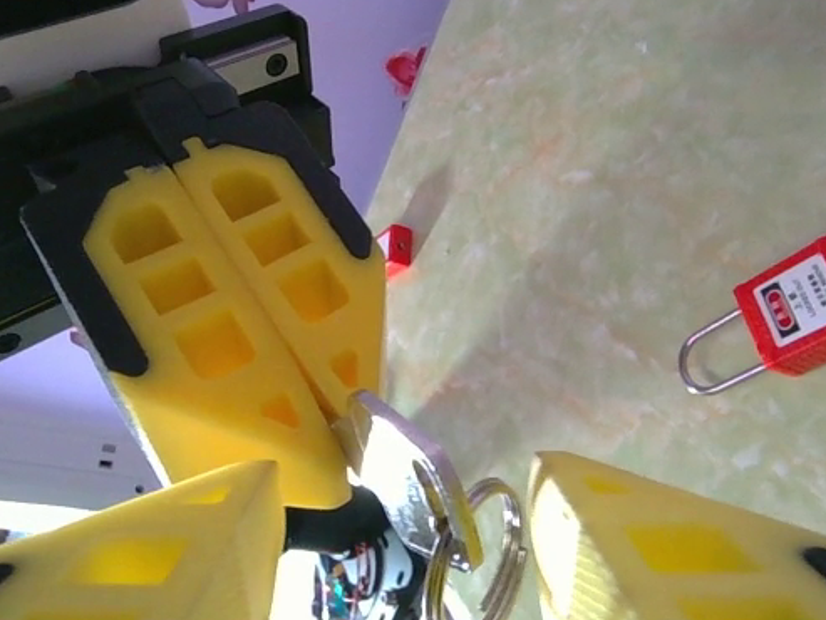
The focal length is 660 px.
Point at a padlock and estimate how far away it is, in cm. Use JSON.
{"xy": [811, 310], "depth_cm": 24.7}
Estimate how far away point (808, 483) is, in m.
0.25
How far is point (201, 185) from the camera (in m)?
0.12
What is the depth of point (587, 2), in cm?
46.1
